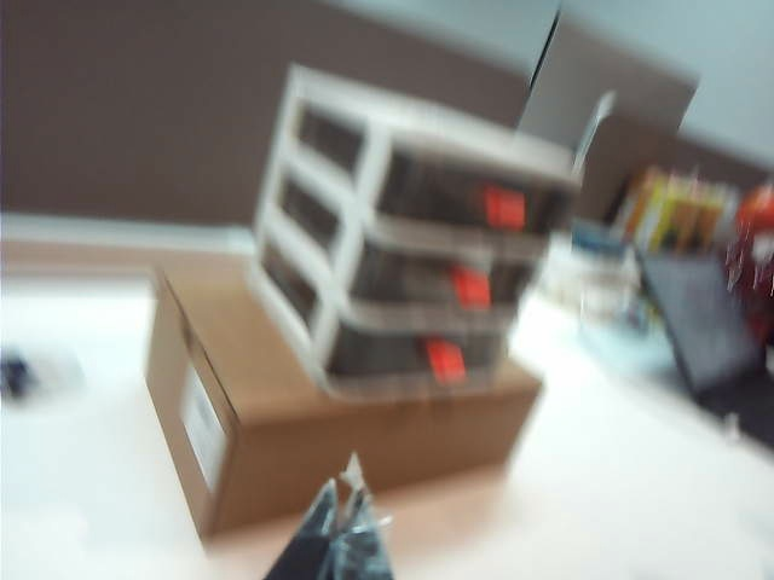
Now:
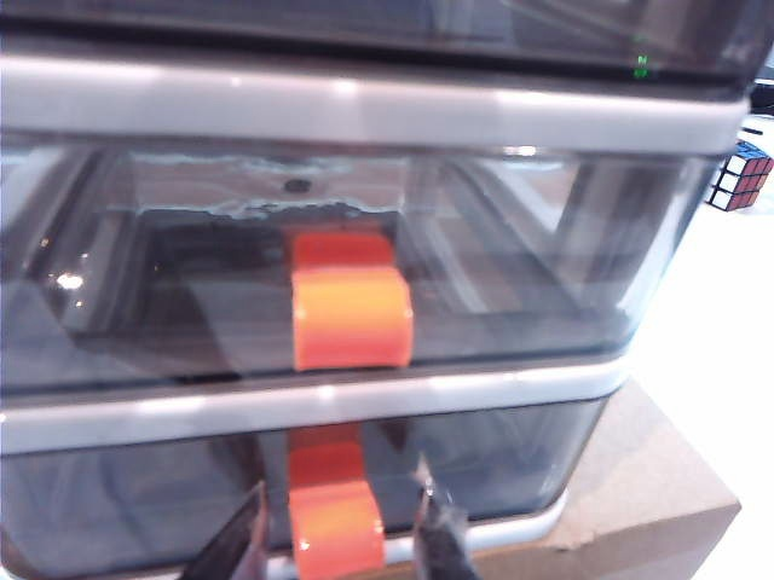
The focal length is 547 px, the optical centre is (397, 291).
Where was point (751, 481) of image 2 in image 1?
[549, 417]
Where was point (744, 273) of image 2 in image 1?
[533, 321]
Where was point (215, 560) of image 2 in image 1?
on the gripper
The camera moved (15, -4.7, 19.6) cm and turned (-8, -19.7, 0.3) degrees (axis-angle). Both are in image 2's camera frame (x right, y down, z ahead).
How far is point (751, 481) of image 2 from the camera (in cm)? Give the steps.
Same point in image 1: (549, 417)
Lens distortion: small
Without the rotation = (549, 417) rotated by (8, 19.7, -0.3) degrees = (777, 351)
Parallax in y = 351 - 481 = -130 px
Pixels from centre = 351 - 291 = 60 px
Depth = (focal length * move down - pixels from centre * move ahead) / parallax = (547 * (-4.7) - 60 * 19.6) / (-130) = (-2570.9 - 1176) / (-130) = -3746.9 / (-130) = 28.8 cm
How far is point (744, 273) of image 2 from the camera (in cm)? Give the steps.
Same point in image 1: (533, 321)
Lens distortion: small
Without the rotation = (533, 321) rotated by (8, 19.7, -0.3) degrees = (762, 241)
Parallax in y = 241 - 273 = -32 px
Pixels from centre = 241 - 291 = -50 px
Depth = (focal length * move down - pixels from centre * move ahead) / parallax = (547 * (-4.7) - (-50) * 19.6) / (-32) = (-2570.9 - (-980)) / (-32) = -1590.9 / (-32) = 49.7 cm
